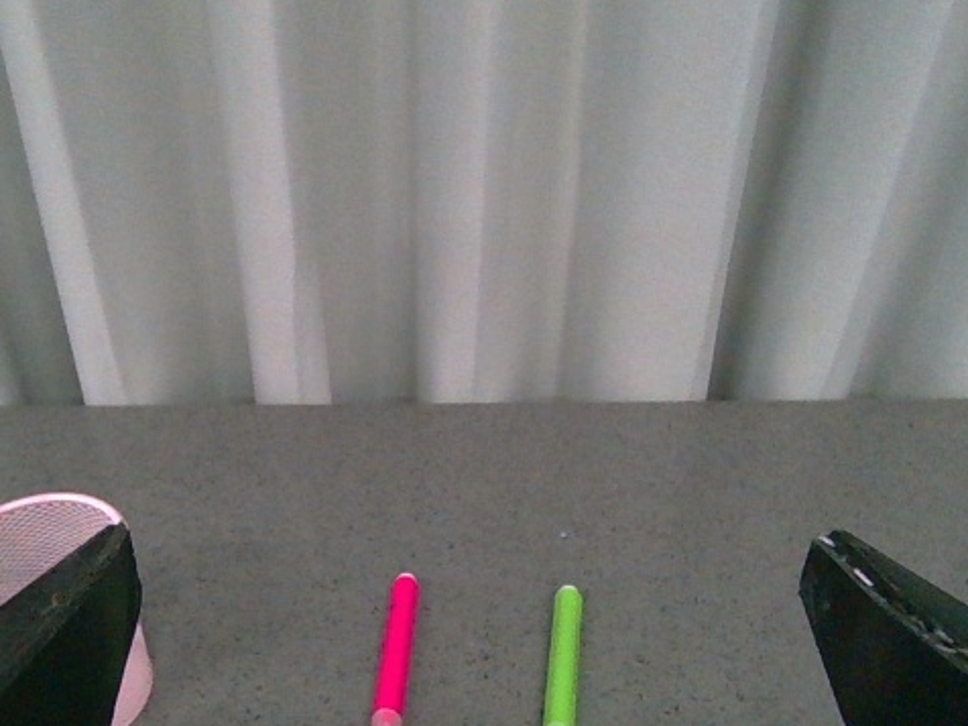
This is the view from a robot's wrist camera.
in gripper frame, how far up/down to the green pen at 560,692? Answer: down by 27.6 centimeters
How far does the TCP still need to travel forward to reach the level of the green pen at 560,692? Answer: 19.7 centimeters
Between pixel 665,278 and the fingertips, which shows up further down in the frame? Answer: the fingertips
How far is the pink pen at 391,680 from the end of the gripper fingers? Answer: 34.5 centimeters
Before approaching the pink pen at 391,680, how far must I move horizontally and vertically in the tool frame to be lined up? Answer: left by 0.8 centimeters and down by 27.7 centimeters
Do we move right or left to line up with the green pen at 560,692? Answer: right
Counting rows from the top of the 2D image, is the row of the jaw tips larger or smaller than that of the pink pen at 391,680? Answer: smaller
